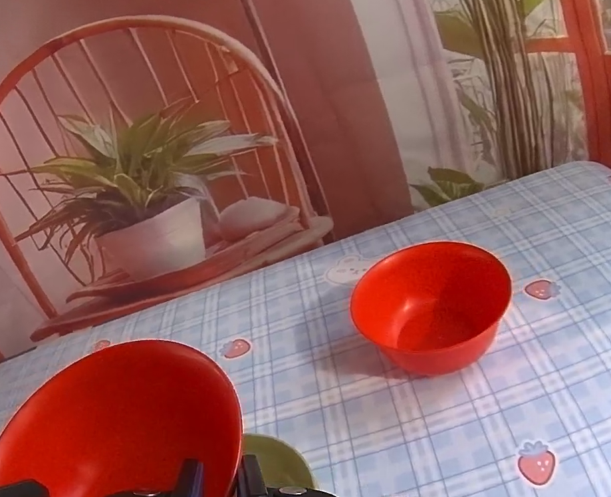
For the point at (573, 44) versus the blue checked tablecloth at pixel (574, 393), the deeper object is the point at (573, 44).
Weighing the point at (185, 96) against the green plate at pixel (282, 466) for camera distance, the nearer is the green plate at pixel (282, 466).
Seen from the camera, the point at (3, 298) lies at a depth of 62.1 cm.
Relative to the camera, the point at (288, 293) sits at a depth of 48.0 cm.
The camera sees the point at (411, 340) at a depth of 36.9 cm.
From where the picture was taken, the point at (146, 241) is about 61.5 cm away.
